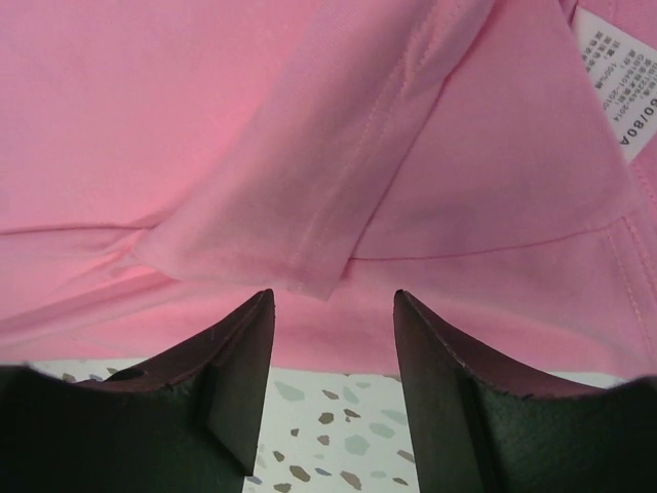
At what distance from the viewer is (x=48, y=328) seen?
29.5 centimetres

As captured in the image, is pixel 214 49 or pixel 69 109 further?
pixel 69 109

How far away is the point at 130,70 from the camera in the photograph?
17.2 centimetres

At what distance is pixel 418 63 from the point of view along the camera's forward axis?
0.13 meters

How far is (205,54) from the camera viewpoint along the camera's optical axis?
0.16 m

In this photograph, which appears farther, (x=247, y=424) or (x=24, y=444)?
(x=247, y=424)

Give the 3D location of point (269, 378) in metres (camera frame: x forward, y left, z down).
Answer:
(0.248, 0.041, 0.077)

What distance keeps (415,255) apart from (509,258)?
0.126ft

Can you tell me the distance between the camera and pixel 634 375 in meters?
0.17

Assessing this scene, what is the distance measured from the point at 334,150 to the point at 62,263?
0.20 metres

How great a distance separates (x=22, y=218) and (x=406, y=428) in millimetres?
263

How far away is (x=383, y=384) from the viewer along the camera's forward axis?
223 mm

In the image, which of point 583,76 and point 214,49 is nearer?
point 583,76

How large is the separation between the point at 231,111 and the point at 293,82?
39mm

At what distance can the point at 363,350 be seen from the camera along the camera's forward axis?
214 millimetres

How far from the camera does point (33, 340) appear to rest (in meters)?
0.31

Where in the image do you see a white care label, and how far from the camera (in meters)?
(626, 82), 0.125 meters

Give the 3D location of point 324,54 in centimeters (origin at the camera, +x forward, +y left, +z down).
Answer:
(13.4, 0.4, -6.6)
